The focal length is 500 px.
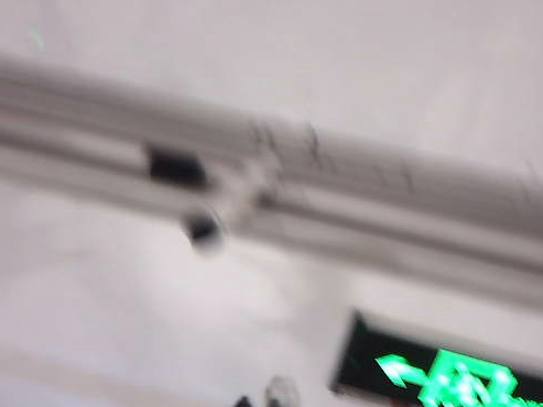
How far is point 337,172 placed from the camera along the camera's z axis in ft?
1.859

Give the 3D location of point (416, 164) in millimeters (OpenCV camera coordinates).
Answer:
(161, -43, 547)

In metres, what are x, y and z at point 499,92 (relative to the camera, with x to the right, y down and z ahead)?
(0.233, -0.113, 0.504)

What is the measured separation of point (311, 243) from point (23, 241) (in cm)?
38.4

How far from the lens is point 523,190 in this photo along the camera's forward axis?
0.531 metres

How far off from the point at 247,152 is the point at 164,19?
16.6 centimetres

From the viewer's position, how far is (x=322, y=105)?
0.547 m

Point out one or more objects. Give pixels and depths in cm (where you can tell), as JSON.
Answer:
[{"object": "lit green exit sign", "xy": [459, 385], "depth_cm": 62.8}, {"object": "rail", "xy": [402, 196], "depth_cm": 55.6}, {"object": "whiteboard", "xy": [381, 43], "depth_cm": 51.2}, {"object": "marker", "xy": [204, 227]}]

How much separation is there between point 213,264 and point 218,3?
30.4 cm

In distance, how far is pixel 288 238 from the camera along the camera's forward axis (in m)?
0.601

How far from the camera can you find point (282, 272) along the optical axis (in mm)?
620

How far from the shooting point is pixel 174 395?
733 millimetres

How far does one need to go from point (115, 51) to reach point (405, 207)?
369 mm

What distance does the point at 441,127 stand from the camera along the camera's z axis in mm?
529

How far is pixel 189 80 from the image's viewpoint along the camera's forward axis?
0.570 metres

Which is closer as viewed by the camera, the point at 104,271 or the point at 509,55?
the point at 509,55
